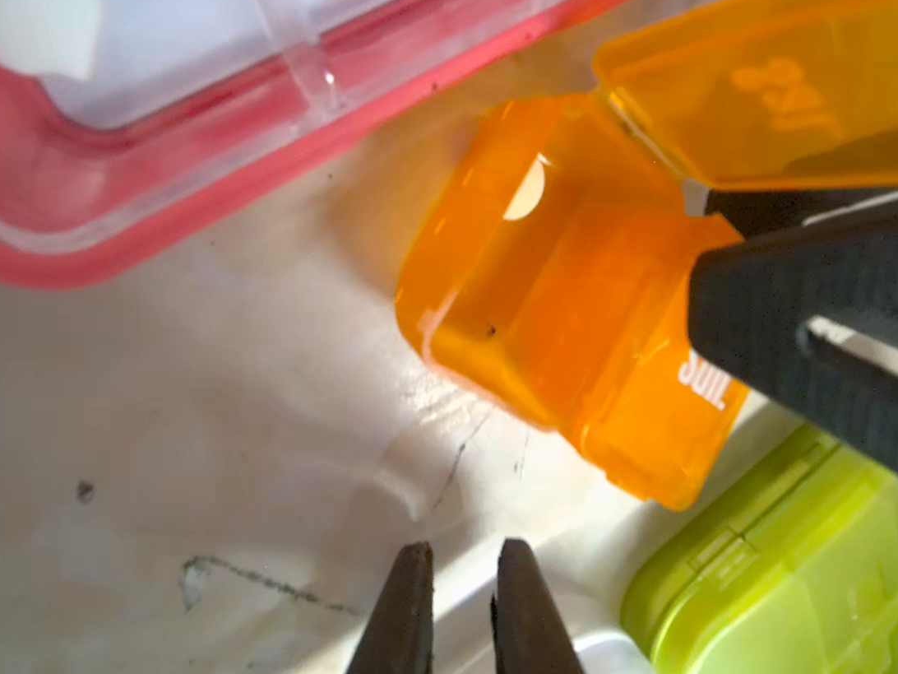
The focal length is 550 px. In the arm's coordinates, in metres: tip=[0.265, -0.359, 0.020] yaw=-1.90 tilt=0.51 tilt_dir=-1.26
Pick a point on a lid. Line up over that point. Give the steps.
Lid: pixel (794, 606)
Going straight down, the gripper lands at: (439, 559)
Gap right in the image ≈ 0.072 m
Gap up in the image ≈ -0.018 m
Image right, in the arm's axes = (cos(yaw), sin(yaw)) = (cos(-1.90), sin(-1.90)) = (-0.323, -0.946)
Image up, in the arm's axes = (-sin(yaw), cos(yaw)) = (0.946, -0.323)
Move = gap right × image right + gap up × image up = 0.072 × (-0.323, -0.946) + (-0.018) × (0.946, -0.323) = (-0.040, -0.062) m
New position = tip + move = (0.265, -0.359) + (-0.040, -0.062) = (0.225, -0.421) m
Length of the move = √((-0.040)² + (-0.062)²) = 0.074 m
Lined up to begin with (within 0.02 m)? 0.074 ≥ 0.02, so no
